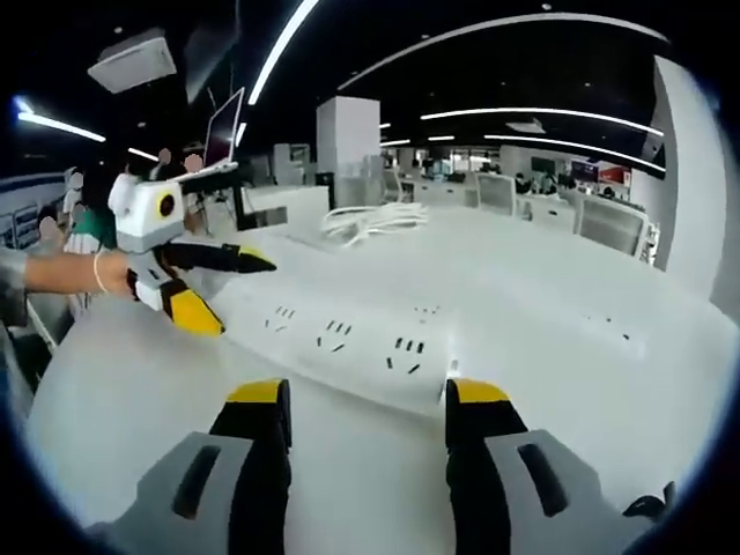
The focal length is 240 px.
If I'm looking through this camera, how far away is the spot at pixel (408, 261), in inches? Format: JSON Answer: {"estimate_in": 13.7}
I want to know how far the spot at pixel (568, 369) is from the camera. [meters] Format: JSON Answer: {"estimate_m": 0.134}
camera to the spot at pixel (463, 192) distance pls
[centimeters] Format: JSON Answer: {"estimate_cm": 260.9}
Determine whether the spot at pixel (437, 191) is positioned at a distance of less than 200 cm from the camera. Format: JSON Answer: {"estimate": false}
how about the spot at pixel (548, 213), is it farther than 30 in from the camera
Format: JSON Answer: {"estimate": true}
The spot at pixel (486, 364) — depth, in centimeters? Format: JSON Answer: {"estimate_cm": 15.6}
